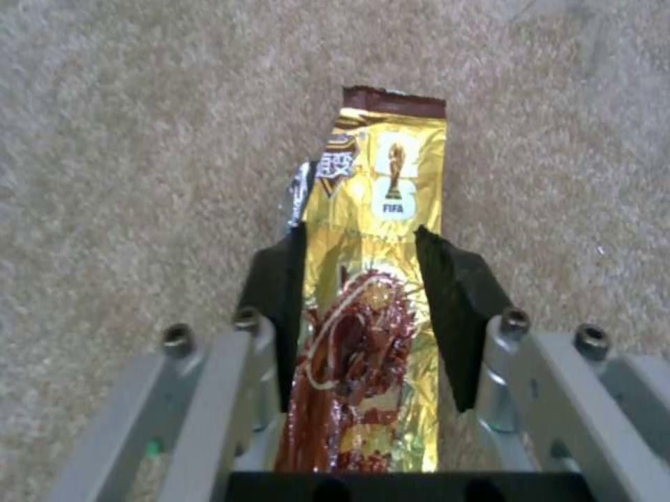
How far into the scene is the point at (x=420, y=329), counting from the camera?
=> 0.135 m
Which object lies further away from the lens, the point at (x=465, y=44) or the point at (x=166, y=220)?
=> The point at (x=465, y=44)
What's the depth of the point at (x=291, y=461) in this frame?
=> 0.123 m
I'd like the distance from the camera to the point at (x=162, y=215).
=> 0.158 m
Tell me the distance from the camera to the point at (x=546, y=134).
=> 0.188 m
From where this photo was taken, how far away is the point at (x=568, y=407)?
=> 0.062 m
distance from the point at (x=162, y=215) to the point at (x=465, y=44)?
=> 0.178 m
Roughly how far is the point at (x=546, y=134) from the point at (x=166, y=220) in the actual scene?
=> 0.202 m
